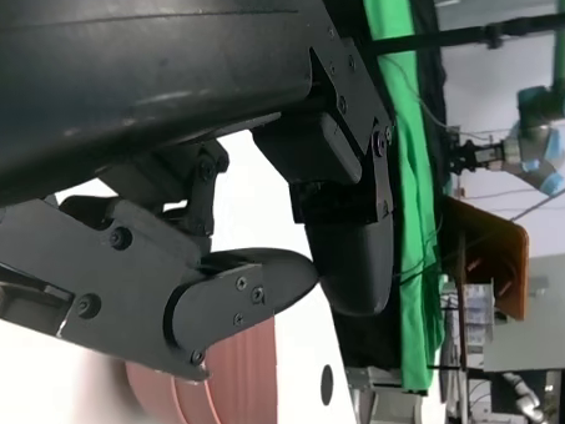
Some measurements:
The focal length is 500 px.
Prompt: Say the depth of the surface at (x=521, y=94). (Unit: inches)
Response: 49.5 in.

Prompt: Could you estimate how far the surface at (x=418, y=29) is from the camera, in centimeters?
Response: I'd say 111.1 cm.

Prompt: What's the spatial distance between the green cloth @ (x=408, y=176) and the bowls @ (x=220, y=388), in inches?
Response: Best guess: 31.2 in.

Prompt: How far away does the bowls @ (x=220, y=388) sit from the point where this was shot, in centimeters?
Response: 28.1 cm or so.

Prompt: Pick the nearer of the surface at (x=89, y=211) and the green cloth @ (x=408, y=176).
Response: The surface at (x=89, y=211) sits closer.

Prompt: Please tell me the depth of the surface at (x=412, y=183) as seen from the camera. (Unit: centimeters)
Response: Maybe 100.5 cm.

